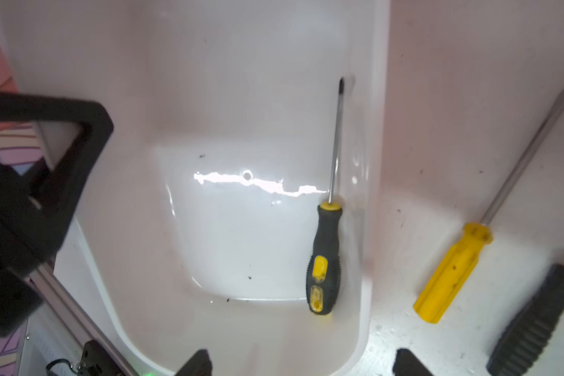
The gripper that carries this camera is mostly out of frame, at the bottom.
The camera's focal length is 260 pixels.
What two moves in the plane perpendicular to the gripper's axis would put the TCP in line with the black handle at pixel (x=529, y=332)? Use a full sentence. Aligning the claw with the black handle at pixel (x=529, y=332) in the gripper's frame takes 4.9 in right and 1.3 in down.
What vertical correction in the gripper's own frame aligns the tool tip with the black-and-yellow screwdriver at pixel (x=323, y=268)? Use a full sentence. The gripper's vertical error to the black-and-yellow screwdriver at pixel (x=323, y=268), expressed in its own frame, is 1.0 in down.
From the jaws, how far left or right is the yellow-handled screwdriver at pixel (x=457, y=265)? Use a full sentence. Taken left-right from the claw, the yellow-handled screwdriver at pixel (x=457, y=265) is located 3.6 in right.
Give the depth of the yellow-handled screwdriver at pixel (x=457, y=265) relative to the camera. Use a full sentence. The camera is separated from the yellow-handled screwdriver at pixel (x=457, y=265) by 6.4 in.
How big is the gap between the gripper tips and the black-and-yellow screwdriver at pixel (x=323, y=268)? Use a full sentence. The black-and-yellow screwdriver at pixel (x=323, y=268) is located 3.6 in from the end effector's fingertips.
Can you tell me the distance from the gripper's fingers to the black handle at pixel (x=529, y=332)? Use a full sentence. From the end effector fingertips to the black handle at pixel (x=529, y=332) it is 5.3 in.
